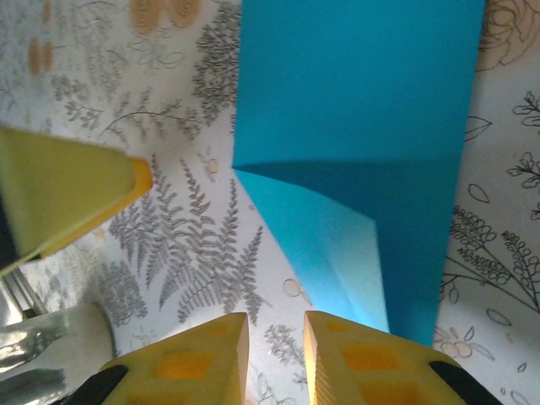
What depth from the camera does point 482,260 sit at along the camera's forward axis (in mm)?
98

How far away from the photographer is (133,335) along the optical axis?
9.60 inches

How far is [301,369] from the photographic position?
0.145 meters

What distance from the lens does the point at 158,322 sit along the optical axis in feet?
0.719

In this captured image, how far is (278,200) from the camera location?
5.70 inches

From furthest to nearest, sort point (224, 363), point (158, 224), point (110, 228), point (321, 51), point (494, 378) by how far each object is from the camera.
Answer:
1. point (110, 228)
2. point (158, 224)
3. point (321, 51)
4. point (494, 378)
5. point (224, 363)

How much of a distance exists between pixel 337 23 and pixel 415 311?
10.6 centimetres

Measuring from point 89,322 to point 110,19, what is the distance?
9.03 inches

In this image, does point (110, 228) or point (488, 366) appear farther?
point (110, 228)

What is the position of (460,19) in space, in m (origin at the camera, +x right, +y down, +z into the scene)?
(0.055, -0.053, 0.095)

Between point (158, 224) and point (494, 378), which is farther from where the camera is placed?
point (158, 224)

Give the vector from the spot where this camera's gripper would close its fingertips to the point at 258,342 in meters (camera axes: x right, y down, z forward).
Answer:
(-0.008, 0.033, 0.067)

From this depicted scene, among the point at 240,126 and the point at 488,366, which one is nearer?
the point at 488,366

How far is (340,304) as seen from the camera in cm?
12.9

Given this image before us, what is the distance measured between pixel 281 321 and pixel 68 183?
0.103 metres

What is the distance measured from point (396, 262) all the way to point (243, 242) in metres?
0.075

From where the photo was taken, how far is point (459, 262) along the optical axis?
0.102 m

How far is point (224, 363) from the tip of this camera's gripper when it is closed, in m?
0.031

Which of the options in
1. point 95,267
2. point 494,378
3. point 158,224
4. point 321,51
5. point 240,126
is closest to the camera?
point 494,378

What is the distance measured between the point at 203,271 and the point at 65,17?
255mm

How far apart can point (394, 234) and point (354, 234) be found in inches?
0.59

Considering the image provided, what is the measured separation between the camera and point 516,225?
0.092m

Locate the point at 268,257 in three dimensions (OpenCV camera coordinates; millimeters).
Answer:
(-2, 26, 152)

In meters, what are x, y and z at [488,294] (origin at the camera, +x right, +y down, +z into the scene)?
(0.065, 0.027, 0.097)

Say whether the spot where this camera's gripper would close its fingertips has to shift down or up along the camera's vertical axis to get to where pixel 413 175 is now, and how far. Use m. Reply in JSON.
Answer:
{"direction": "up", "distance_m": 0.044}

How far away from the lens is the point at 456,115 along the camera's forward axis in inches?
3.87

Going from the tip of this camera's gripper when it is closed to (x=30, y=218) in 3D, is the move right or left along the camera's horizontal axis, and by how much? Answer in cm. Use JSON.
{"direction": "left", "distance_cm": 6.6}
